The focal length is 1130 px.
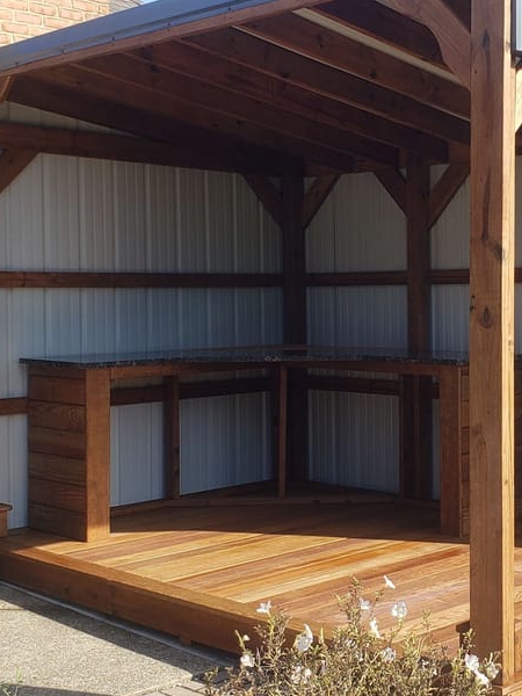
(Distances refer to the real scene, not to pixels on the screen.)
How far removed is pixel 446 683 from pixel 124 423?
392 centimetres

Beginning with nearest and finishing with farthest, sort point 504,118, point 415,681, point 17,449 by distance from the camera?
point 415,681, point 504,118, point 17,449

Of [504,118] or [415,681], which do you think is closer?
[415,681]

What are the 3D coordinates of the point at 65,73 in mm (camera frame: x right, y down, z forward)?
(-1074, -1520, 6321)

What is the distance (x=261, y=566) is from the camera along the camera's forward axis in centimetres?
590

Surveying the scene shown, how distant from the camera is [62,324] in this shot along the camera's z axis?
24.0 ft

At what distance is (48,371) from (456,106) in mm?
2850

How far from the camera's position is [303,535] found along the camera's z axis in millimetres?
6696

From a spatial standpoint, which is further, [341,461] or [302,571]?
[341,461]

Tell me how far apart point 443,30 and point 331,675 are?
7.13 feet

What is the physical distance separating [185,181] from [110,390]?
1715 millimetres

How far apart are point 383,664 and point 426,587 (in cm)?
250

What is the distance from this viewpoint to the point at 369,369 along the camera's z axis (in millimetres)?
6935

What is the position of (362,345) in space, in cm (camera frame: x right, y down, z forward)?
(74, -2, 825)

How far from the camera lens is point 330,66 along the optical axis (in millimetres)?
5884

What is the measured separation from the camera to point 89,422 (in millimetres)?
6556

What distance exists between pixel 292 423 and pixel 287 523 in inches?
64.4

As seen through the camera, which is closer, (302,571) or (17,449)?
(302,571)

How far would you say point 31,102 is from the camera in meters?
6.95

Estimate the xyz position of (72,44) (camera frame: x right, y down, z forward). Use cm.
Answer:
(-89, -145, 545)

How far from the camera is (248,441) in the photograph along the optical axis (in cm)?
842

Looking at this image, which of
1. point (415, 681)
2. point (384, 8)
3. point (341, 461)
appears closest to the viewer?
point (415, 681)

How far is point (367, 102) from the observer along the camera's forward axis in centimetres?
631
